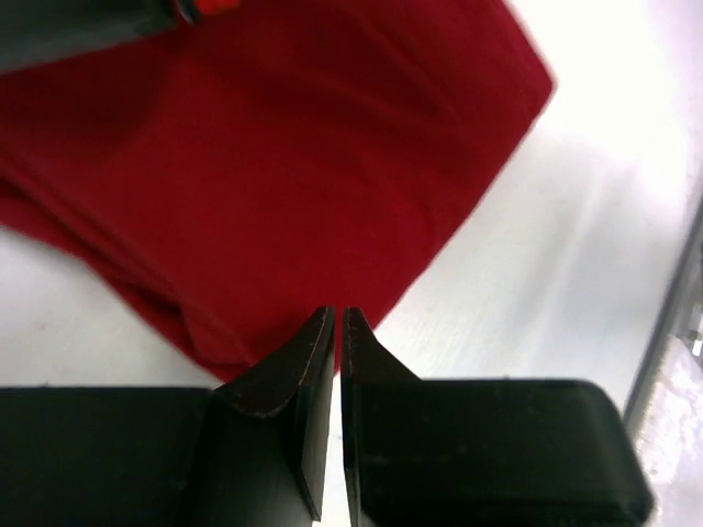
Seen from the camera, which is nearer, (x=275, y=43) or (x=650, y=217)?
(x=275, y=43)

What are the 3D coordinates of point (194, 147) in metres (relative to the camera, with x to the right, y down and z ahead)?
(-0.062, -0.047, 0.166)

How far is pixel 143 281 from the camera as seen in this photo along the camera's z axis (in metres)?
0.161

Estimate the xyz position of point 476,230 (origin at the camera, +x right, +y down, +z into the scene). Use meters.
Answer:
(0.074, -0.024, 0.262)

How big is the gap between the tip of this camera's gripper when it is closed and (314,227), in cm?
5.3

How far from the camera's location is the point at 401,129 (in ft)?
0.665

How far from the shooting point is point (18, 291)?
0.479ft

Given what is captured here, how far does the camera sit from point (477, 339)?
0.869 ft

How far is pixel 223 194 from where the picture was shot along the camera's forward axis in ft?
0.560

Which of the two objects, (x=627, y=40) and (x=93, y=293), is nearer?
(x=93, y=293)

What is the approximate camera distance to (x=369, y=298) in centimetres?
19.6

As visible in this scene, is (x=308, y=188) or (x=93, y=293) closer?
(x=93, y=293)

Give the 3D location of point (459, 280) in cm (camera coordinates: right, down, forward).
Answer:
(6.3, 0.7, 25.6)

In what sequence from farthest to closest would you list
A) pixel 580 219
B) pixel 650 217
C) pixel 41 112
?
pixel 650 217 > pixel 580 219 > pixel 41 112

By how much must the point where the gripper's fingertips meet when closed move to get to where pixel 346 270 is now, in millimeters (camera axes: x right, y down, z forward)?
(2, -16, 43)

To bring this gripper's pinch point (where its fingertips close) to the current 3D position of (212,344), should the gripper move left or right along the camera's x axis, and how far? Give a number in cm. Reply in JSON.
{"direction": "left", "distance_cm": 5.1}

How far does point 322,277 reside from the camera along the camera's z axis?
7.38 inches

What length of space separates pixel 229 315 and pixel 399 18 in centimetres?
15.2

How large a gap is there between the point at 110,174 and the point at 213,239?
42mm

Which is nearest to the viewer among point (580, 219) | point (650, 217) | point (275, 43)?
point (275, 43)

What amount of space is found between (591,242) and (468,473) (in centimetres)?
34.7

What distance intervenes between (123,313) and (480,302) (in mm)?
195

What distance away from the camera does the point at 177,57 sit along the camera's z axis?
16.1 cm

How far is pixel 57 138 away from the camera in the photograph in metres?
0.145

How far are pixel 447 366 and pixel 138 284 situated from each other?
17.1cm

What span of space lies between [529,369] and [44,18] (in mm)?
301

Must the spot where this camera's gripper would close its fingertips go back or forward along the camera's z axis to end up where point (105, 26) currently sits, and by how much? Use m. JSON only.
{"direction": "back", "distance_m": 0.066}
